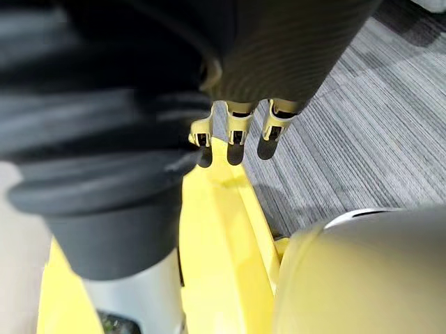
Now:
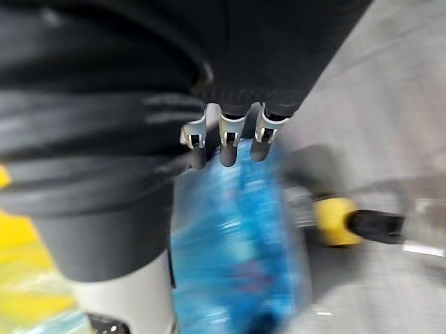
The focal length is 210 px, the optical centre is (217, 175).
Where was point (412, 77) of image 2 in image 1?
[323, 135]
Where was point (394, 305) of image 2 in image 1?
out of view
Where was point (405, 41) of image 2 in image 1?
[314, 106]
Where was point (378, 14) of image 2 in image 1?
hidden
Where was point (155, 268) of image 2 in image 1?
on the gripper
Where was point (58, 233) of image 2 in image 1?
on the gripper
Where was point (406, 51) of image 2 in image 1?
[316, 113]
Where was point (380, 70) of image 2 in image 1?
[297, 127]
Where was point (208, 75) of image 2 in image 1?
on the gripper
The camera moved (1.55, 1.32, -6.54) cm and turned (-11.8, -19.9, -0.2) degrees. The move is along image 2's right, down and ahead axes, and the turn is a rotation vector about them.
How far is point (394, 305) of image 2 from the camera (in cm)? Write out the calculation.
In image 1: out of view, so can't triangulate
Depth by eye ≈ 42.3 cm
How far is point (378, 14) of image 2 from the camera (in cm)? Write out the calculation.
In image 1: hidden, so can't triangulate
Depth by eye ≈ 53.8 cm
